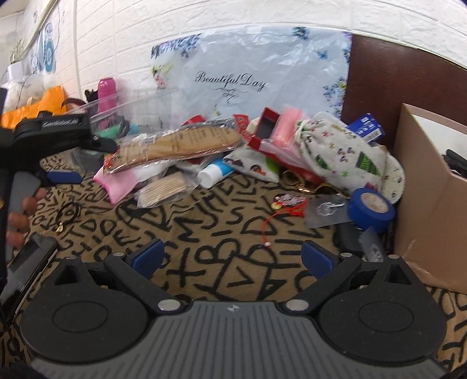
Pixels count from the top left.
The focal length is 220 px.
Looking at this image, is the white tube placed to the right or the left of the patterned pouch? left
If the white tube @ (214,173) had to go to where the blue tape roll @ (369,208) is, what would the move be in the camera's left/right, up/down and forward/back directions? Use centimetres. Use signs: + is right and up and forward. 17.1, -4.3, -11.0
